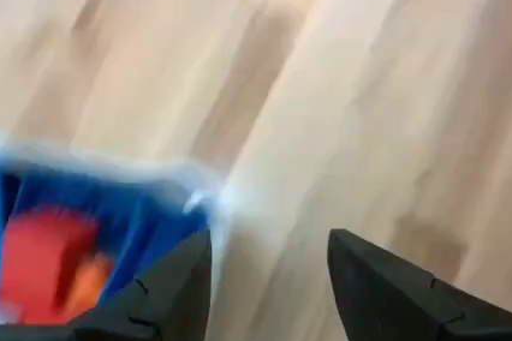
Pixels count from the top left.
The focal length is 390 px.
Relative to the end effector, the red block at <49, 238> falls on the left.
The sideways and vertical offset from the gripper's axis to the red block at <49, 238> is 94 millimeters left and 29 millimeters down.
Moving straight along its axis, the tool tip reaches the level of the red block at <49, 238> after 60 millimeters.
